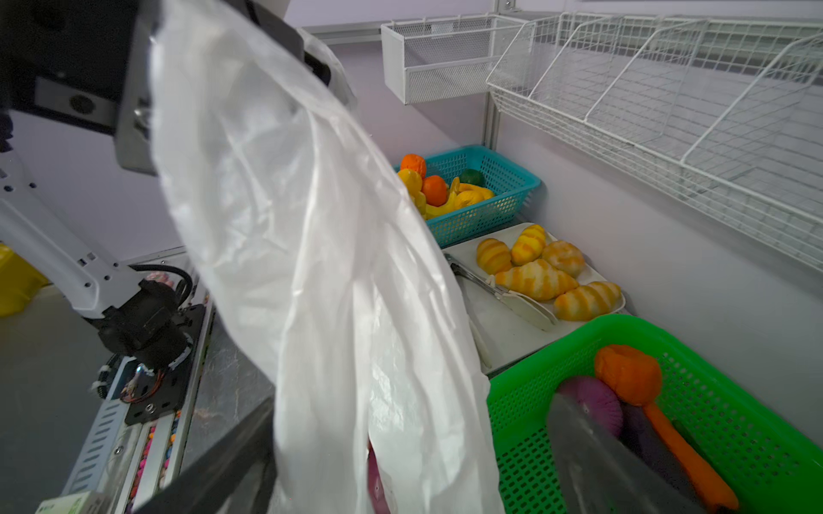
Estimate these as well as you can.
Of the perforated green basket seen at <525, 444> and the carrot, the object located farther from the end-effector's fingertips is the carrot.
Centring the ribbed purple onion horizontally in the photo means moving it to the left.
